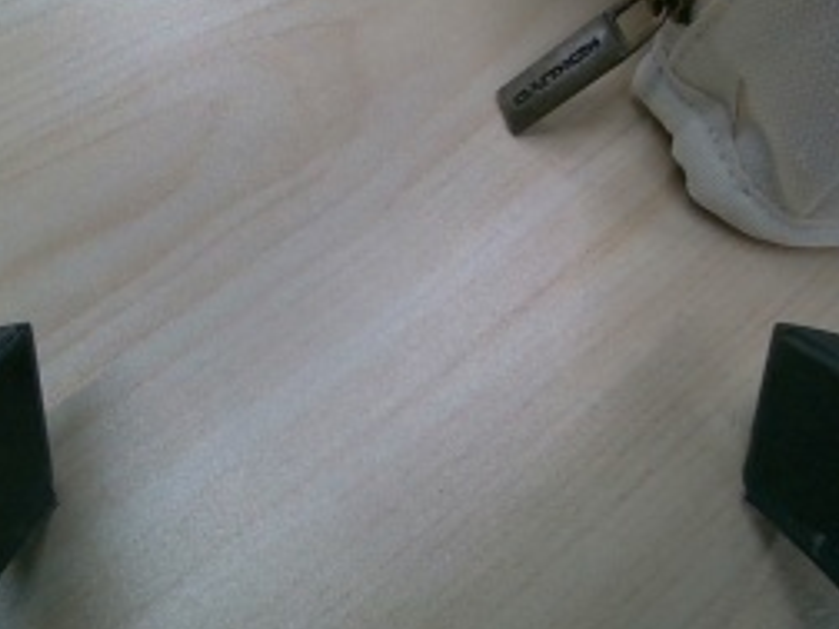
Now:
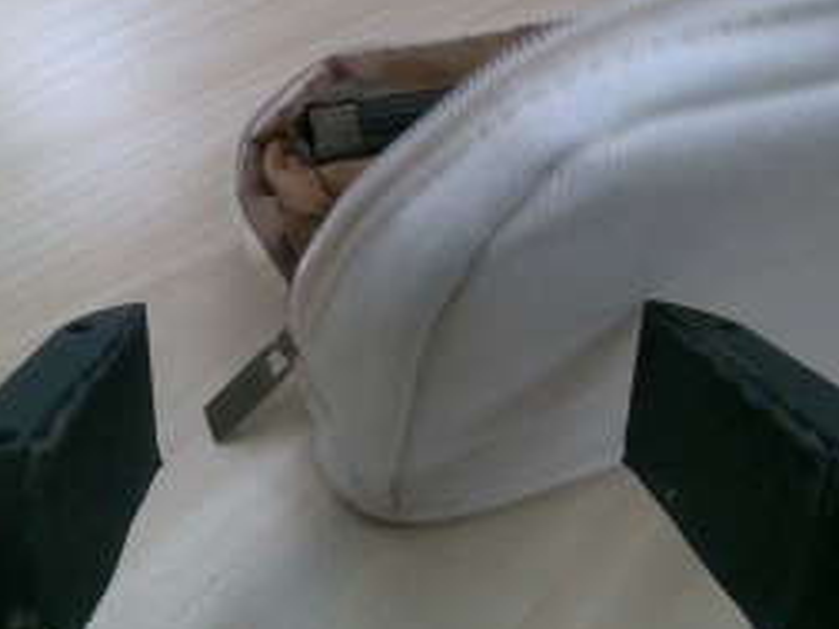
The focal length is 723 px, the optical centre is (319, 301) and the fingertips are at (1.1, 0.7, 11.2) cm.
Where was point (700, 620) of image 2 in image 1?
out of view
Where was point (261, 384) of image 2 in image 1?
[600, 55]
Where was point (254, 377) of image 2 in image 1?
[592, 45]
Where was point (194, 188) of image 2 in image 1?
out of view
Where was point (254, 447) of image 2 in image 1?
[567, 144]
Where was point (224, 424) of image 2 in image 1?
[530, 111]
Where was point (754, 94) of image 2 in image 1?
out of view
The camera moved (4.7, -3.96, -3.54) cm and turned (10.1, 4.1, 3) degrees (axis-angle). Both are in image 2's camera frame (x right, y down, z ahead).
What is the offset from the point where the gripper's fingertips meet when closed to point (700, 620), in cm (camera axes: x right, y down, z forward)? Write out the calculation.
Match in image 1: out of view, so can't triangulate
Depth ~ 14.4 cm
Right of the camera = (x - centre x) * depth / focal length = (700 - 319) * 14.4 / 723 = 7.6 cm
Down from the camera = (y - centre y) * depth / focal length = (620 - 301) * 14.4 / 723 = 6.4 cm
Offset = (right, down, depth) - fingertips = (7.6, 6.4, 14.4) - (1.1, 0.7, 11.2) = (6.5, 5.7, 3.2) cm
Between the fingers? no
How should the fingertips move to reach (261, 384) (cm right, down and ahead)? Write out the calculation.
Match in image 1: (600, 55)
Lens distortion: small
With the camera's turn undone = (600, 55) rotated by (-10.1, -4.1, -3) degrees = (522, 183)
Parallax in x = 522 - 261 = 261 px
Pixels from centre = 522 - 319 = 203 px
Depth = (focal length * move right - pixels from centre * move ahead) / parallax = (723 * 4.7 - 203 * (-3.54)) / 261 = (3398.1 - (-718.62)) / 261 = 4116.72 / 261 = 15.8 cm
Right of the camera = (x - centre x) * depth / focal length = (261 - 319) * 15.8 / 723 = -1.3 cm
Down from the camera = (y - centre y) * depth / focal length = (384 - 301) * 15.8 / 723 = 1.8 cm
Offset = (right, down, depth) - fingertips = (-1.3, 1.8, 15.8) - (1.1, 0.7, 11.2) = (-2.4, 1.1, 4.6) cm
Between the fingers? no
